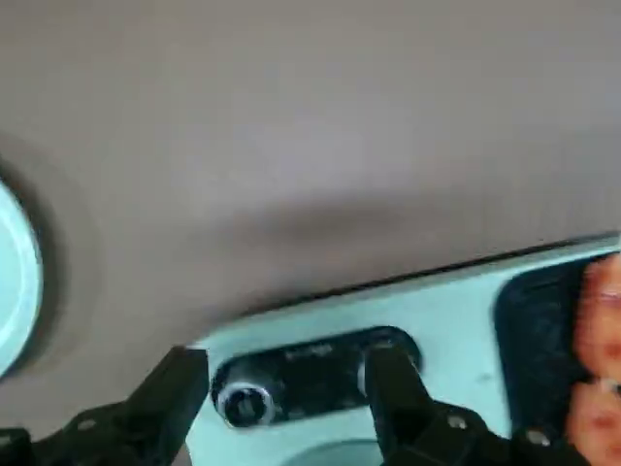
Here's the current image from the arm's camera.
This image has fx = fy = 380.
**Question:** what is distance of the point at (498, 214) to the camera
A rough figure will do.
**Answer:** approx. 279 mm

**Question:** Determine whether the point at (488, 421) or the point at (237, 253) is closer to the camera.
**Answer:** the point at (488, 421)

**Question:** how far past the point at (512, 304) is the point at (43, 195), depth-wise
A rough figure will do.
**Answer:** approx. 48 mm

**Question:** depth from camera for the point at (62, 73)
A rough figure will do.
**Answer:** approx. 268 mm

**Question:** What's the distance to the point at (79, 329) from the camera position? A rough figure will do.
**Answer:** approx. 288 mm

